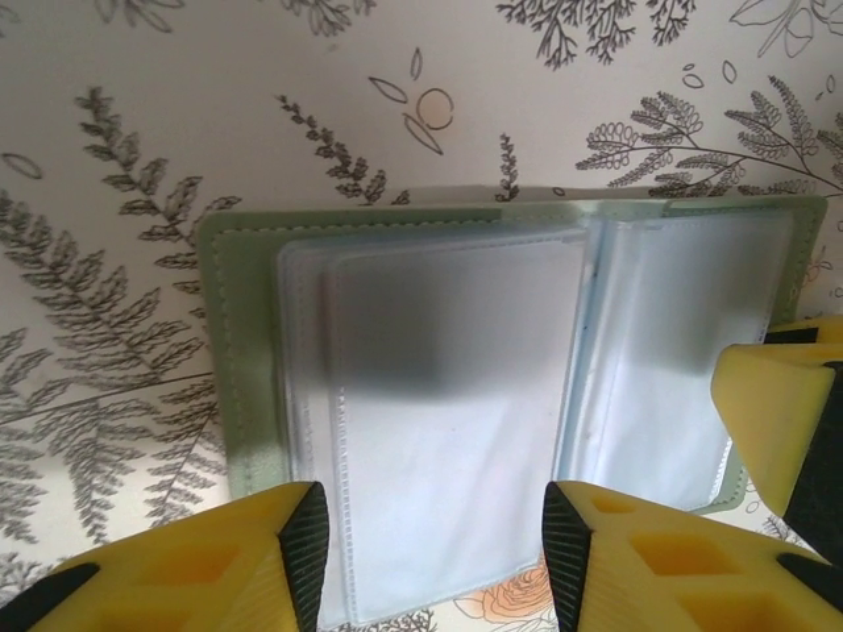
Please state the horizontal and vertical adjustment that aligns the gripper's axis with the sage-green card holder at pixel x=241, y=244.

The gripper should go 35 mm to the left and 43 mm up.

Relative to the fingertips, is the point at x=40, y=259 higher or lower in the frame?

In the frame, the point at x=40, y=259 appears higher than the fingertips.

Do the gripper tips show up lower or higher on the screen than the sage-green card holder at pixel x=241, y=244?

The gripper tips are lower in the photo.

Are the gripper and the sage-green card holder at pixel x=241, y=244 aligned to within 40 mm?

No.

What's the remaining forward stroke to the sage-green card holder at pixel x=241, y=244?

That'd be 20 mm.

